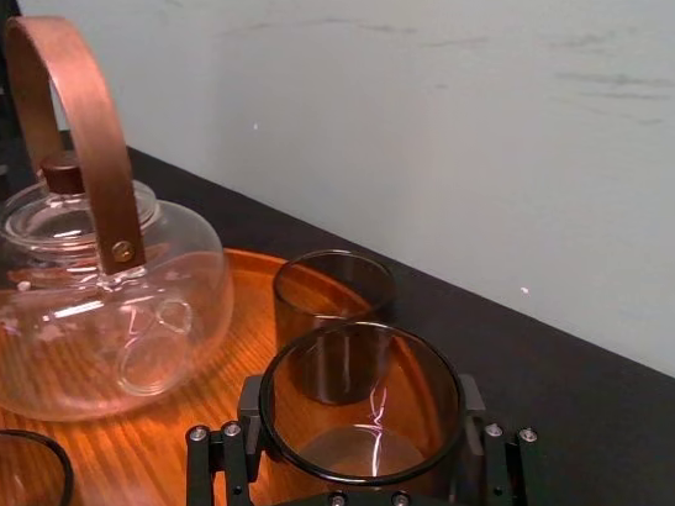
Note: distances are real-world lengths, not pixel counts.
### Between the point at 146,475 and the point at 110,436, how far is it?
Somewhere around 3.4 cm.

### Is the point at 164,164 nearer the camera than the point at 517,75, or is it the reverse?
The point at 517,75 is in front.

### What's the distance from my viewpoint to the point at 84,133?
Estimated at 19.3 cm.

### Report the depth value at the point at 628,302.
Depth: 30.1 cm.

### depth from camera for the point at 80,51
Estimated at 19.9 cm.

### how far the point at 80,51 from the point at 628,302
I get 32.7 cm.

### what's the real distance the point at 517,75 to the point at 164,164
It comes to 46.6 cm.

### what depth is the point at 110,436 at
Maybe 24.5 cm.

